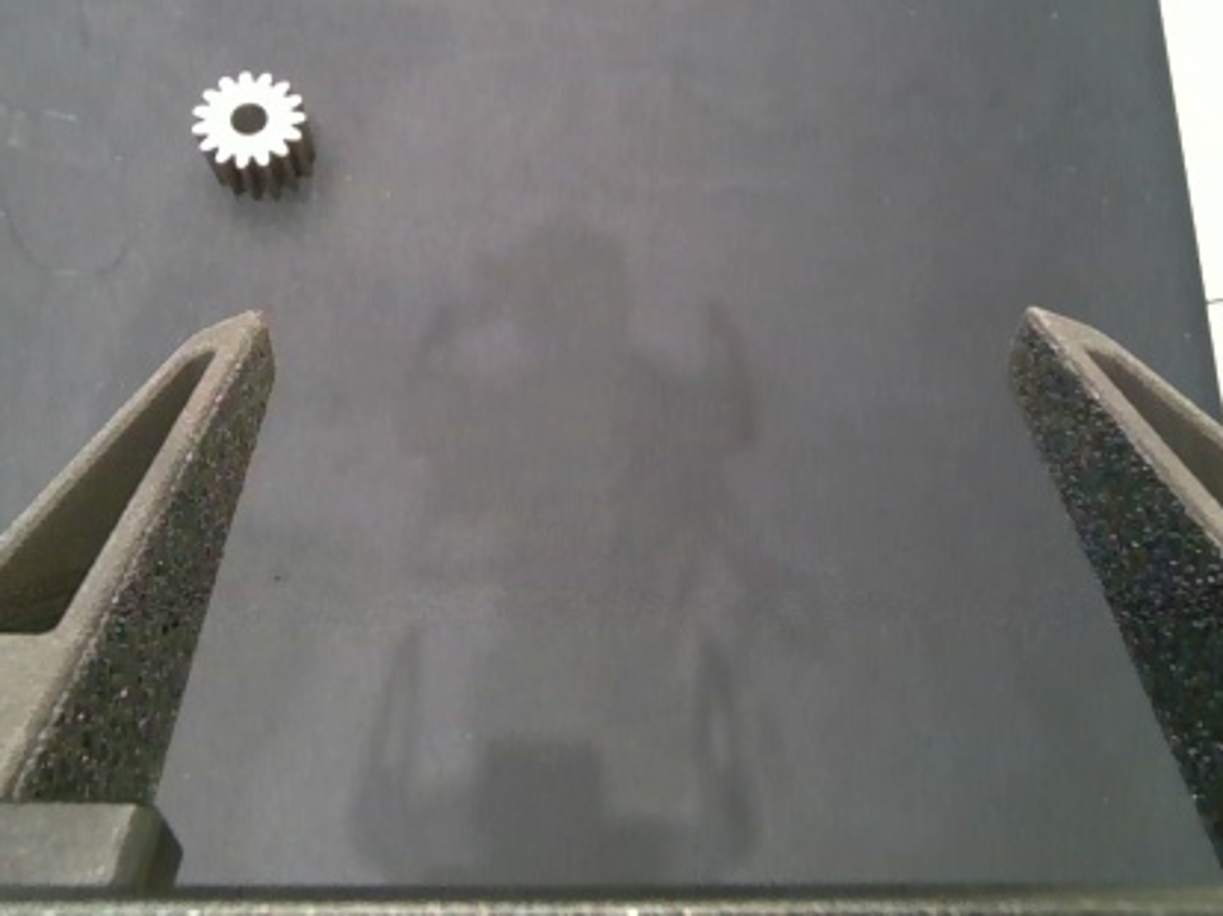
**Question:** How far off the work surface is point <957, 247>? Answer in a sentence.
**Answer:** Relative to the work surface, the height of point <957, 247> is 0.0 cm.

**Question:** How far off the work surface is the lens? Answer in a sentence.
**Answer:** The lens's height over the work surface is 35.5 cm.

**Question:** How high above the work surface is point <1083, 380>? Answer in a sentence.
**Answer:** Relative to the work surface, the height of point <1083, 380> is 25.7 cm.

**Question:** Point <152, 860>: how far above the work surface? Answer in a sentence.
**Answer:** Relative to the work surface, the height of point <152, 860> is 28.2 cm.

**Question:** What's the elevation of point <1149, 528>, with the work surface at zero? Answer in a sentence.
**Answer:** Relative to the work surface, the height of point <1149, 528> is 26.4 cm.

